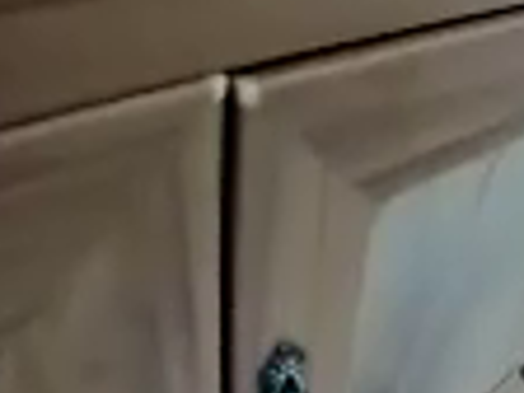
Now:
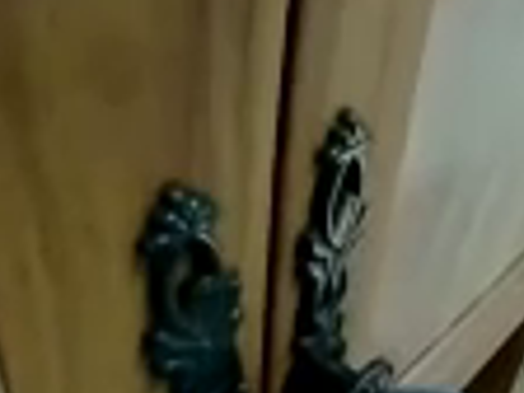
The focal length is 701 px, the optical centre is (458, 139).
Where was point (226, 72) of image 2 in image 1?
[176, 350]
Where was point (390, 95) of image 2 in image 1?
[328, 319]
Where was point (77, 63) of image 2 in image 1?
[71, 370]
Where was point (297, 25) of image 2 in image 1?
[231, 309]
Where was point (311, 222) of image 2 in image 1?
out of view
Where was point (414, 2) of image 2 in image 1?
[341, 258]
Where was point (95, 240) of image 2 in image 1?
out of view
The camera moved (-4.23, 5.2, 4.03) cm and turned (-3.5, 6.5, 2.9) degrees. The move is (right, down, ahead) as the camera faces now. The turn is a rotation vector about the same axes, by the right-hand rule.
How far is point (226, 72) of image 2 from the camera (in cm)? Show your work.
In image 1: (176, 350)
Lens distortion: too large to triangulate
Depth by eye ≈ 10.2 cm
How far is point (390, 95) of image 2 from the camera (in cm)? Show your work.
In image 1: (328, 319)
Lens distortion: small
Without the rotation = (328, 319) rotated by (3.5, -6.5, -2.9) degrees = (255, 287)
Shift in y = 287 - 95 = 192 px
Pixels from centre = 287 - 139 = 148 px
Depth = (focal length * move down - pixels from centre * move ahead) / shift = (701 * 5.2 - 148 * 4.03) / 192 = (3645.2 - 596.44) / 192 = 3048.76 / 192 = 15.9 cm
